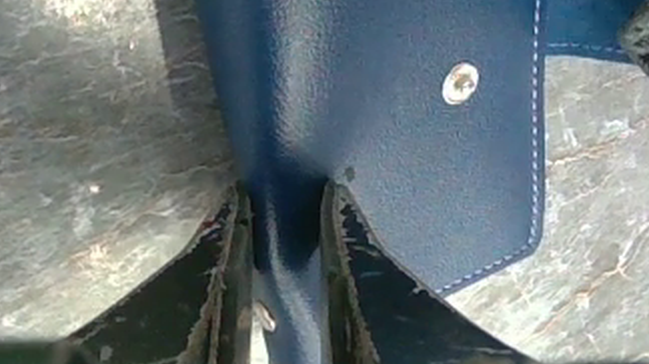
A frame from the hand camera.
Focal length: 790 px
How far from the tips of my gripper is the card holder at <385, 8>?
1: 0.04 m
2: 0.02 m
1

